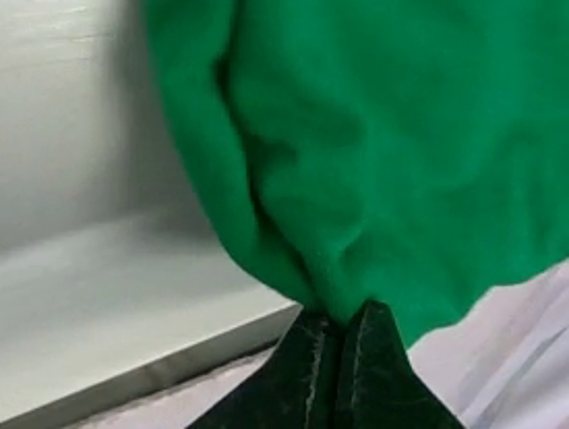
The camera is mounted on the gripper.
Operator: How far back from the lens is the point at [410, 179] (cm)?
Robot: Close to 18.0 centimeters.
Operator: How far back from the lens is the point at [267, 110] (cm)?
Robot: Close to 13.9 centimeters.
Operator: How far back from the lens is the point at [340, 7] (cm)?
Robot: Close to 13.8 centimeters.
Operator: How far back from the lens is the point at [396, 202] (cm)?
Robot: Close to 18.2 centimeters.
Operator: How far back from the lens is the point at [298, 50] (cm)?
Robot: Close to 13.4 centimeters.
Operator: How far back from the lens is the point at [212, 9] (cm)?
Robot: Close to 12.3 centimeters.
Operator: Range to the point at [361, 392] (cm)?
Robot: Looks like 9.6 centimeters.
